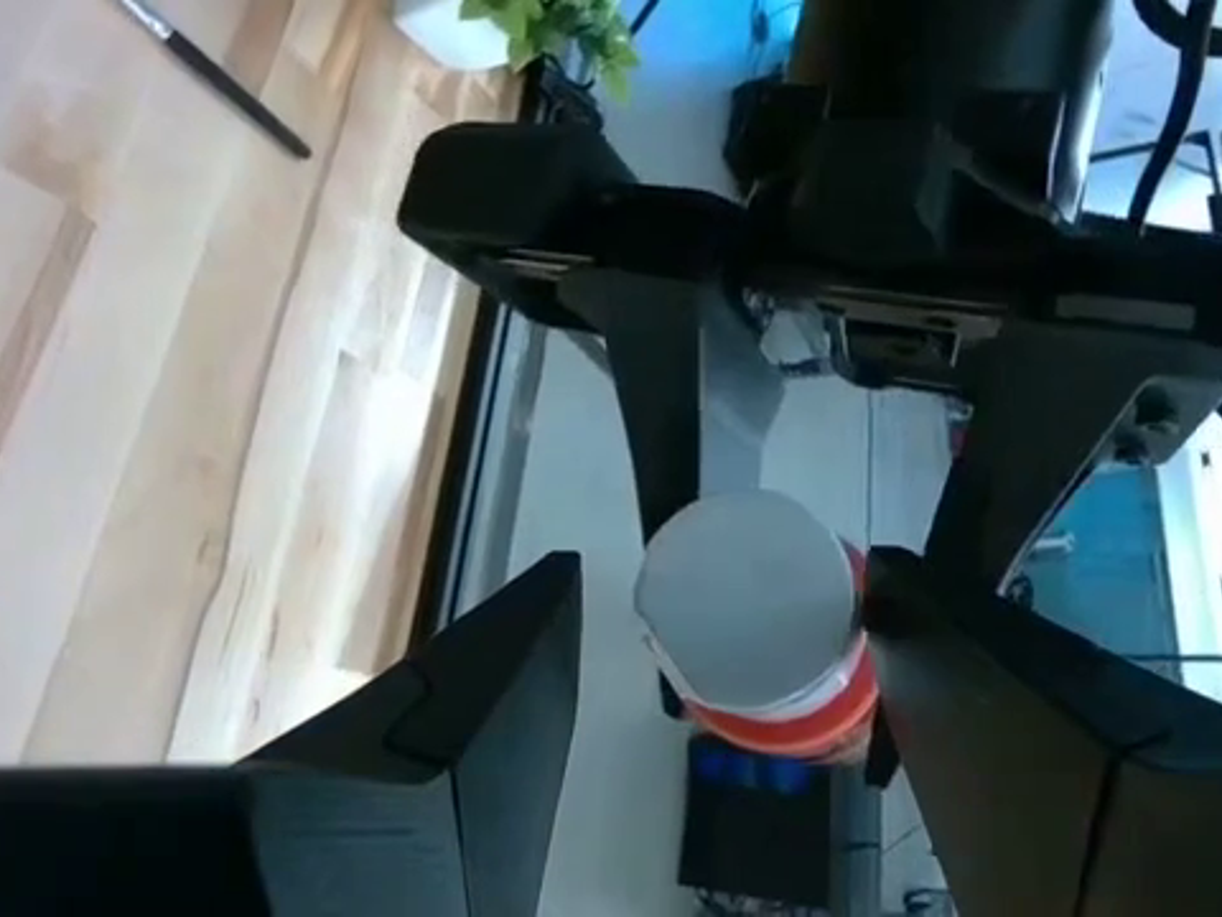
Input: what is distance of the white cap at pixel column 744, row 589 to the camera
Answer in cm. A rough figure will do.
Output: 10 cm.
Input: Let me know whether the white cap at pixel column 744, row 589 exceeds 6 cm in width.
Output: No.
